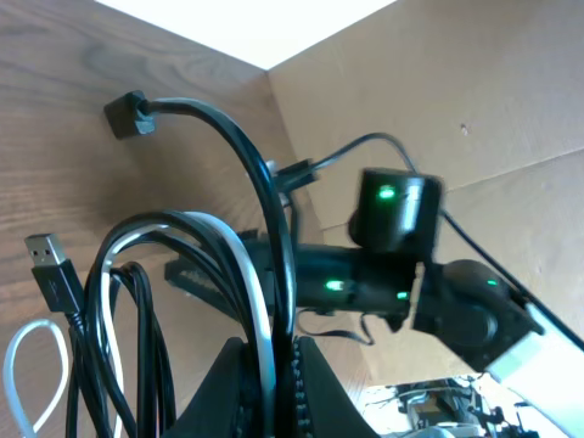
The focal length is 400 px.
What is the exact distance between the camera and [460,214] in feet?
2.81

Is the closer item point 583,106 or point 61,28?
point 61,28

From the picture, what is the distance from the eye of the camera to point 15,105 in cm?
35.6

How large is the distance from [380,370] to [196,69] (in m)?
0.81

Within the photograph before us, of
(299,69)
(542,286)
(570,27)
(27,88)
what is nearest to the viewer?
(27,88)

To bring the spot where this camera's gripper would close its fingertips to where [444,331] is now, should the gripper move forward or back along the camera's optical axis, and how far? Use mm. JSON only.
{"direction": "forward", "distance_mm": 202}

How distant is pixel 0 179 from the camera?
1.067 ft

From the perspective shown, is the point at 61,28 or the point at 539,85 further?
the point at 539,85

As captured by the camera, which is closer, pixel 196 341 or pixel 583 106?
pixel 196 341

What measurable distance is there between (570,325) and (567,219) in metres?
0.21

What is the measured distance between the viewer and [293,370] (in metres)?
0.08

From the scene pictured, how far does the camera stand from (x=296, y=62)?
36.49 inches

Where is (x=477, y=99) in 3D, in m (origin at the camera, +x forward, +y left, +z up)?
(0.807, -0.370, 0.240)

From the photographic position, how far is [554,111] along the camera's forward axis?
76.5 centimetres

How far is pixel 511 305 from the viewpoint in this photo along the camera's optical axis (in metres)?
0.29

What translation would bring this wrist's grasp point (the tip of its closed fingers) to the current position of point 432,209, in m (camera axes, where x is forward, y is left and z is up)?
(0.215, -0.114, 0.041)

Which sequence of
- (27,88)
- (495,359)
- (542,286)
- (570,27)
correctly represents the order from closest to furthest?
(495,359) < (27,88) < (570,27) < (542,286)

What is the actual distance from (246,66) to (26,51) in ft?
1.75

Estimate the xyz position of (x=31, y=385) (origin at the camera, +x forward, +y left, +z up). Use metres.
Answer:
(0.303, 0.209, -0.133)

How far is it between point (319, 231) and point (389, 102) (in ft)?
1.09

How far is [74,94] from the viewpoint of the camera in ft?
1.39

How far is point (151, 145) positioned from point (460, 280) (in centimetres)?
40.3

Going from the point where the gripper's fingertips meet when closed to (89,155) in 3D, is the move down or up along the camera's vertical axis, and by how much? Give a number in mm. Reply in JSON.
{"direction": "up", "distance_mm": 103}

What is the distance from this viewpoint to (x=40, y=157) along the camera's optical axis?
14.36 inches

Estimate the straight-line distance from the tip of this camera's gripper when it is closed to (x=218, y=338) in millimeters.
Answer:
457

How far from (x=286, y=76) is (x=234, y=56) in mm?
161

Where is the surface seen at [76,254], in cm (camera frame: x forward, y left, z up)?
(37.0, 20.9, -3.5)
